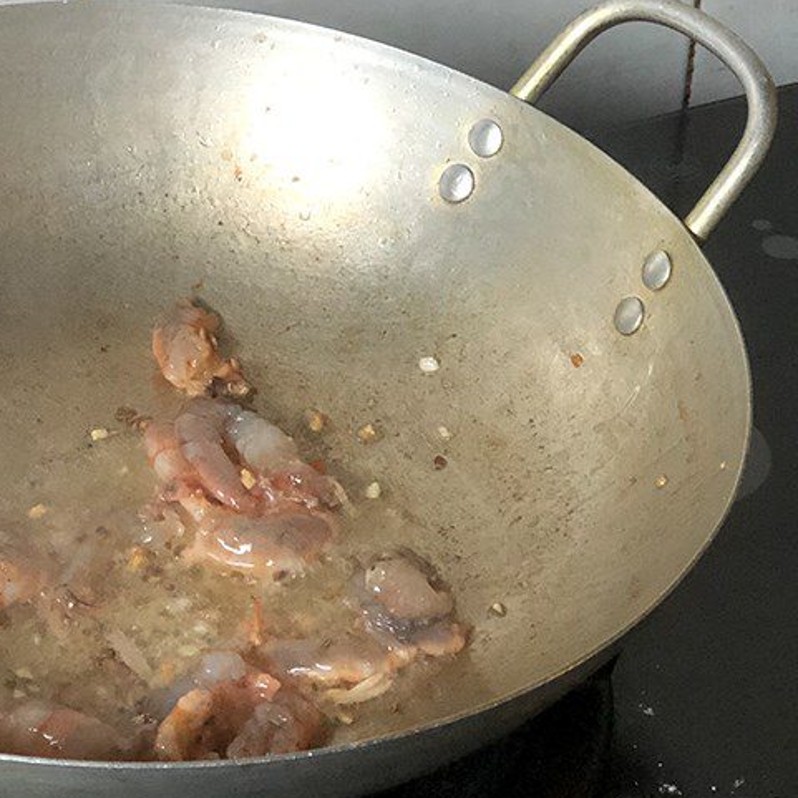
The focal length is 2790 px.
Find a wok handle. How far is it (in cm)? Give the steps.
Location: (695, 34)
Edges: (576, 17), (765, 150)
Span in the image = √((765 - 576)² + (150 - 17)²) = 231 px
Real span ≈ 7.2 cm
Distance = focal length × real span / span in the image = 2790 × 7.2 / 231 = 87.0 cm
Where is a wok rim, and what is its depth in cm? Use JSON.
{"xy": [65, 762], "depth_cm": 70.7}
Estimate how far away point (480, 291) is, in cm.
96.2
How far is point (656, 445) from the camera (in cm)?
88.8
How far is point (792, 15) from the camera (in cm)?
112.8
